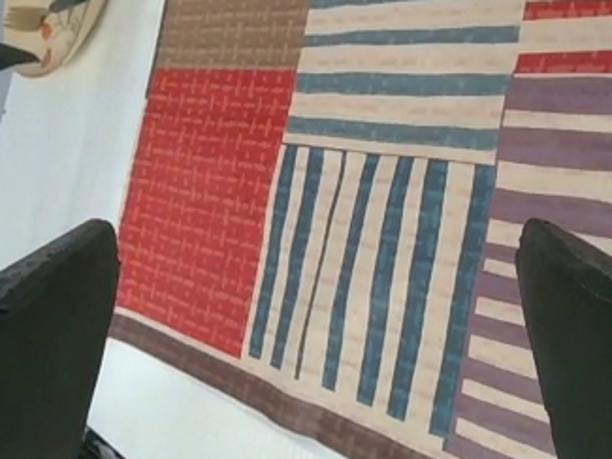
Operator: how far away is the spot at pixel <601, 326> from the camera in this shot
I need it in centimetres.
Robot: 10.6
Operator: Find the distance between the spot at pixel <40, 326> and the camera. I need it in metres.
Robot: 0.110
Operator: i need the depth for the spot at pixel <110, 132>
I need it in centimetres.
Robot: 59.4
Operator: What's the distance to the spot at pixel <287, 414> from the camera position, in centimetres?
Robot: 41.7
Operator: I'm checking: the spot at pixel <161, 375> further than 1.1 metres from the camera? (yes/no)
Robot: No
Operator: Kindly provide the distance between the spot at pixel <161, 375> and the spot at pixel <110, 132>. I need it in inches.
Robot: 8.1
